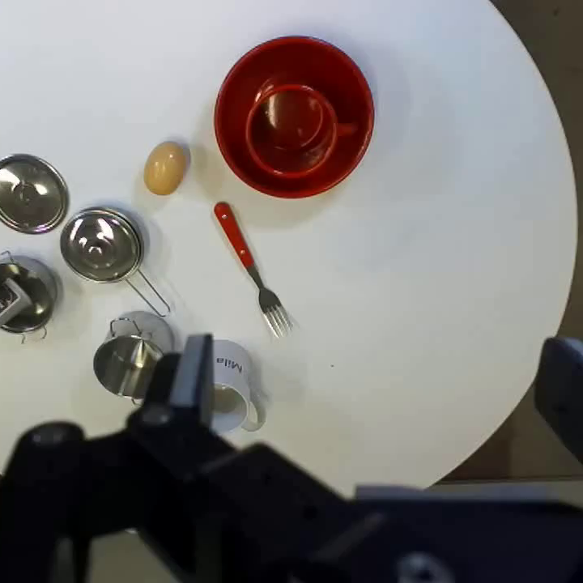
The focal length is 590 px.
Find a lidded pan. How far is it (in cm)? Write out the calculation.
Position in the image: (100, 244)
Edge pixels: (111, 281), (138, 227)
Span in pixels = √((138 − 111)² + (281 − 227)²) = 60 px
Actual span ≈ 7.6 cm
Depth = focal length × actual span / span in pixels = 590 × 7.6 / 60 = 74.7 cm
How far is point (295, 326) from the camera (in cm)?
77.3
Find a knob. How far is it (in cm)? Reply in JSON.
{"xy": [25, 192], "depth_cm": 69.3}
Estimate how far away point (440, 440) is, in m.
0.853
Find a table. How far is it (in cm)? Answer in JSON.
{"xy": [407, 267], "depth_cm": 73.0}
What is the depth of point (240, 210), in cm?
70.3
